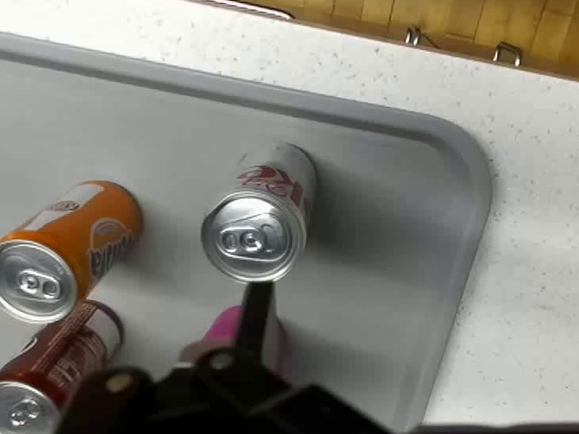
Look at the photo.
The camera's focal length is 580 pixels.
- object width the can located at x=54, y=256: 0.053 metres
- the can located at x=54, y=256 depth from viewpoint: 0.323 metres
- the can located at x=54, y=256 maximum length: 0.110 metres
- the grey tray located at x=19, y=116 z-depth: 0.397 metres
